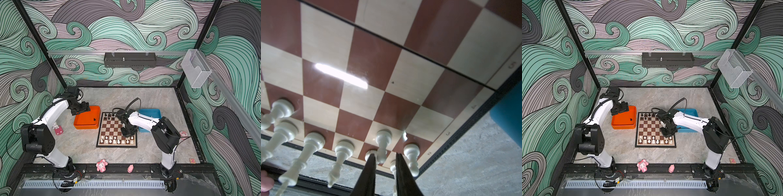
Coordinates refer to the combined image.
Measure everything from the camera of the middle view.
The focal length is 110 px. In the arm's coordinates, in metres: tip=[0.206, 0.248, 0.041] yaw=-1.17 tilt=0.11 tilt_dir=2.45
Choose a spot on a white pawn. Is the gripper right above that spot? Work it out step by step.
White pawn: pixel (383, 140)
Spot straight below the gripper: (383, 159)
Error right in the image ≈ -0.001 m
Error up in the image ≈ 0.007 m
Image right, in the arm's axes = (cos(yaw), sin(yaw)) = (cos(-1.17), sin(-1.17)) = (0.390, -0.921)
Image up, in the arm's axes = (-sin(yaw), cos(yaw)) = (0.921, 0.390)
Move = error right * image right + error up * image up = -0.001 * (0.390, -0.921) + 0.007 * (0.921, 0.390) = (0.006, 0.004) m
Target = tip + move = (0.206, 0.248) + (0.006, 0.004) = (0.212, 0.252) m
Distance to move = sqrt(0.006^2 + 0.004^2) = 0.007 m
Lined up (within 0.02 m)? 0.007 < 0.02, so yes
